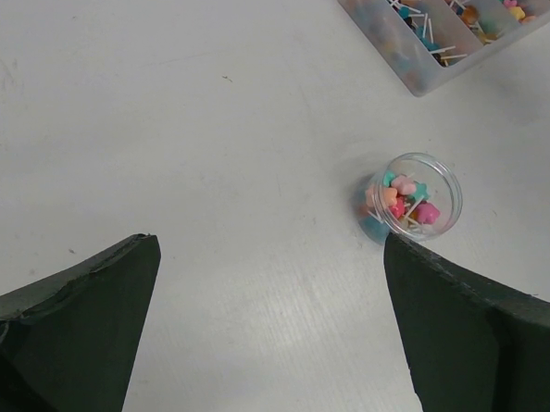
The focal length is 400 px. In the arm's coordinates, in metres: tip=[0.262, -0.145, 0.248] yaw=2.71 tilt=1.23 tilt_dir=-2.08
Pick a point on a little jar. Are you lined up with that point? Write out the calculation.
Little jar: pixel (407, 198)
Spot straight below the gripper: (216, 299)
Error right in the picture ≈ 0.179 m
Error up in the picture ≈ 0.098 m
Picture right, in the arm's axes = (cos(yaw), sin(yaw)) = (cos(2.71), sin(2.71)) = (-0.908, 0.418)
Picture up, in the arm's axes = (-sin(yaw), cos(yaw)) = (-0.418, -0.908)
Move = error right × picture right + error up × picture up = 0.179 × (-0.908, 0.418) + 0.098 × (-0.418, -0.908) = (-0.203, -0.014) m
Goal = tip + move = (0.262, -0.145) + (-0.203, -0.014) = (0.059, -0.159) m
Length of the move = √((-0.203)² + (-0.014)²) = 0.203 m
Lined up (within 0.02 m)? 0.203 ≥ 0.02, so no
